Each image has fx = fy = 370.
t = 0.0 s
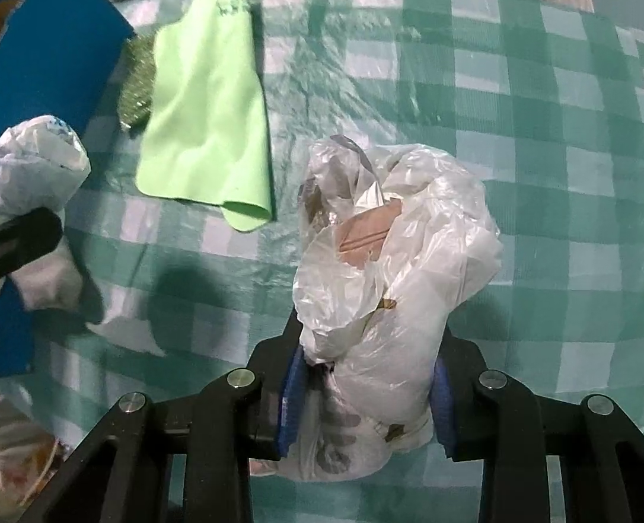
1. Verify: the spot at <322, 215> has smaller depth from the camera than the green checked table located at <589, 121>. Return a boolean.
True
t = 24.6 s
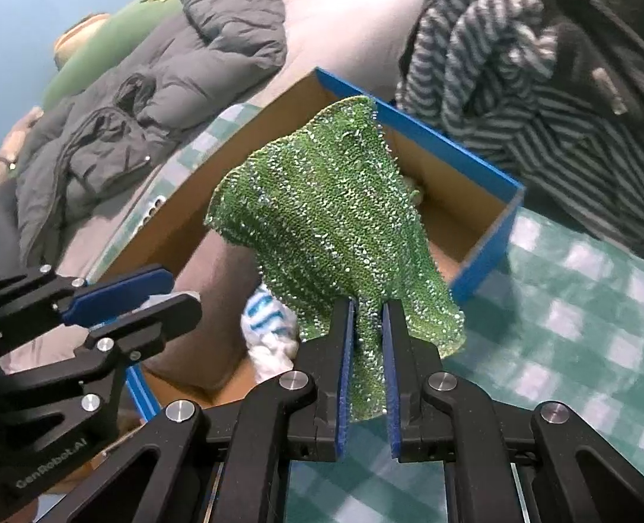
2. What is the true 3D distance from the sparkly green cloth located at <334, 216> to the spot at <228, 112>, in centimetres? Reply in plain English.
The spot at <228, 112> lies at a distance from the sparkly green cloth located at <334, 216> of about 45.2 centimetres.
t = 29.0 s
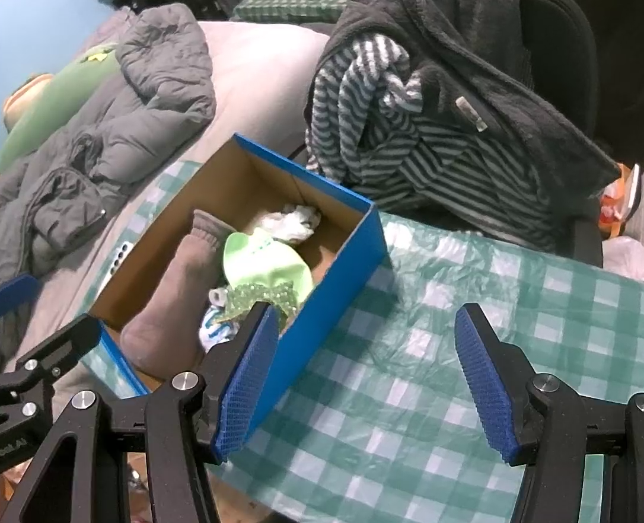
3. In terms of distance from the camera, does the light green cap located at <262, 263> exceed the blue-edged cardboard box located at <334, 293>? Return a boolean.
True
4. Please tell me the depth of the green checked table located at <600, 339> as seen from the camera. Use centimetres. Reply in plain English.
The picture puts the green checked table located at <600, 339> at a depth of 32.3 centimetres.
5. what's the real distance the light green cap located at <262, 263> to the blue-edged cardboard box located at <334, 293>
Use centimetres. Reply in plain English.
The estimated distance from the blue-edged cardboard box located at <334, 293> to the light green cap located at <262, 263> is 10.4 centimetres.
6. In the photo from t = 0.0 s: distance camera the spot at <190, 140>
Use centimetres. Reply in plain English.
From where the picture was taken, the spot at <190, 140> is about 21.2 centimetres away.
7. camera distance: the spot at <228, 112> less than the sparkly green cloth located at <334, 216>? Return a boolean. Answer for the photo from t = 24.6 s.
False
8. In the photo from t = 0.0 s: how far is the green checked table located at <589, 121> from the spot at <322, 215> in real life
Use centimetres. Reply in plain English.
A straight line from the spot at <322, 215> to the green checked table located at <589, 121> would be 19.4 centimetres long.
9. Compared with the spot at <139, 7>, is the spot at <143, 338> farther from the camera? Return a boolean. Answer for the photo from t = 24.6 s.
False
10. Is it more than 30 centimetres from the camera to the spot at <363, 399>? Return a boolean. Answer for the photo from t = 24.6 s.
False
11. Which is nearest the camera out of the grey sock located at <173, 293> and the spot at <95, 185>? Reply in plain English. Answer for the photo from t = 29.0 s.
Between the spot at <95, 185> and the grey sock located at <173, 293>, the nearer to the camera turns out to be the grey sock located at <173, 293>.
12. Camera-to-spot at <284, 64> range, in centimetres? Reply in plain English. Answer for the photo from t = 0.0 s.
The picture puts the spot at <284, 64> at a depth of 20.9 centimetres.
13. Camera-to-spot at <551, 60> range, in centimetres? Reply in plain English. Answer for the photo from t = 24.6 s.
The depth of the spot at <551, 60> is 29.0 centimetres.
